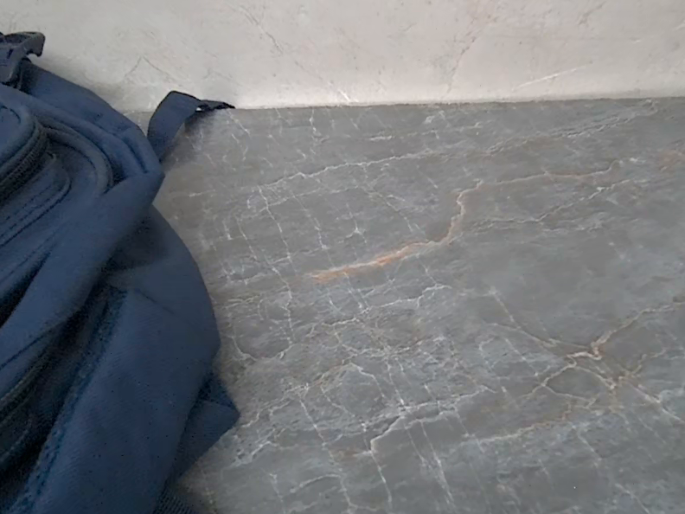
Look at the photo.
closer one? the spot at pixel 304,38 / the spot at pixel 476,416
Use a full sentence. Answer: The spot at pixel 304,38 and the spot at pixel 476,416 differ in depth, and the closer of them is the spot at pixel 476,416.
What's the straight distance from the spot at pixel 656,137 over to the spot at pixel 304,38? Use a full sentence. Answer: A string stretched from the spot at pixel 656,137 to the spot at pixel 304,38 would measure 24.7 centimetres.
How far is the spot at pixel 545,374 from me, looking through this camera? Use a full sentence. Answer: From the lens, the spot at pixel 545,374 is about 23.7 centimetres away.
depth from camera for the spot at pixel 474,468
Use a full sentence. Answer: Looking through the camera, the spot at pixel 474,468 is about 20.6 centimetres away.
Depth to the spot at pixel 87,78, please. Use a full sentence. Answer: From where the picture was taken, the spot at pixel 87,78 is about 45.0 centimetres away.
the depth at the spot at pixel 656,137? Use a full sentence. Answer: The range from the camera to the spot at pixel 656,137 is 38.0 centimetres.
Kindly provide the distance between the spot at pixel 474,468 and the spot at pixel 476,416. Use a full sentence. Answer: Taking depth into account, the spot at pixel 474,468 and the spot at pixel 476,416 are 2.2 centimetres apart.
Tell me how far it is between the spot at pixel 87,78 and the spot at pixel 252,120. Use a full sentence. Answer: Between the spot at pixel 87,78 and the spot at pixel 252,120, the distance is 13.2 centimetres.
